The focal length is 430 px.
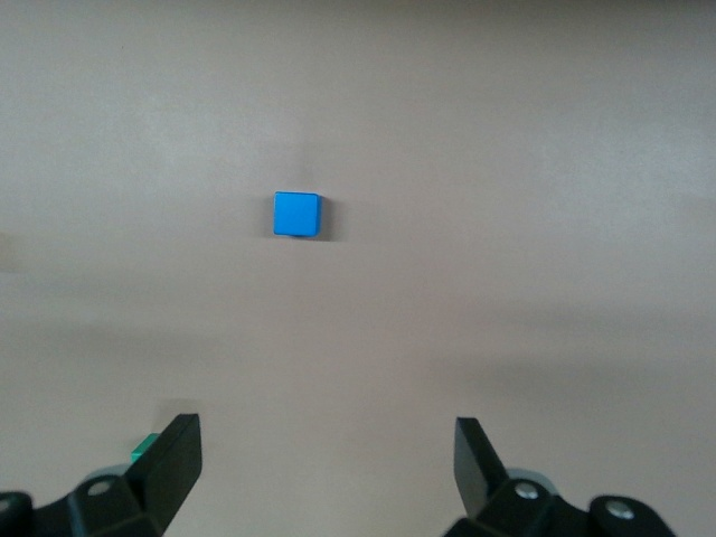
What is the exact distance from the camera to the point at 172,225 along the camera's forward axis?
1.820 ft

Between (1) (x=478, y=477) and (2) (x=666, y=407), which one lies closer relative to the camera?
(1) (x=478, y=477)

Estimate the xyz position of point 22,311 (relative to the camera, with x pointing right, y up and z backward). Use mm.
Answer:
(-458, -56, -581)

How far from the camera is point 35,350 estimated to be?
1.930 ft

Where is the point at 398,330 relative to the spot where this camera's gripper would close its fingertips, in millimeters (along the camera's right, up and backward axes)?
(60, -18, -396)

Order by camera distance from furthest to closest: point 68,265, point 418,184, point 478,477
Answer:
point 68,265 → point 418,184 → point 478,477

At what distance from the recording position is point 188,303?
0.568 meters

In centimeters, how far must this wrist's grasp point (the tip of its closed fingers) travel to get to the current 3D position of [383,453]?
46.3

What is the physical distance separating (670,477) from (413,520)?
347 millimetres

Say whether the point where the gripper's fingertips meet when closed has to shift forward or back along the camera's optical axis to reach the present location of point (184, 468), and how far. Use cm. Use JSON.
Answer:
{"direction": "back", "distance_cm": 2.6}

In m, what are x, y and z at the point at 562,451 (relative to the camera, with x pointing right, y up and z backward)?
(0.268, -0.241, -0.572)

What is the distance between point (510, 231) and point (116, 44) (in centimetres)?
53.7

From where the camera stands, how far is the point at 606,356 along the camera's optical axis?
0.551 m

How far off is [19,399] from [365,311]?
1.645ft

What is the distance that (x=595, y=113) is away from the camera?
51.1 centimetres

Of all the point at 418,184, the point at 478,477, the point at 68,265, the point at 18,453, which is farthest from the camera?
the point at 18,453

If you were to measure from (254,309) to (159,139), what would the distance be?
0.804 ft

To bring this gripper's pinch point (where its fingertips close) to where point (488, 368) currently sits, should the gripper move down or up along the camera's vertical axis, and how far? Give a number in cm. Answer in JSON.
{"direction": "down", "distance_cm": 6.8}

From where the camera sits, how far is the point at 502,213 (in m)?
0.533

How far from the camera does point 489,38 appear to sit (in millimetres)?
506

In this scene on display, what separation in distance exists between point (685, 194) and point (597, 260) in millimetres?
127

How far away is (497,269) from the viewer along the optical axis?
54.3 cm

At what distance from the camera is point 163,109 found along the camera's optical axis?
0.535 meters

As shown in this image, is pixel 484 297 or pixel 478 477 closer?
pixel 478 477

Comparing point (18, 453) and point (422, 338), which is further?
point (18, 453)

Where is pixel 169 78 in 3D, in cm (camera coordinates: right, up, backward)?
(-23.6, 23.6, -52.9)

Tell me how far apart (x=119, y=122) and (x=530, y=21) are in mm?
515
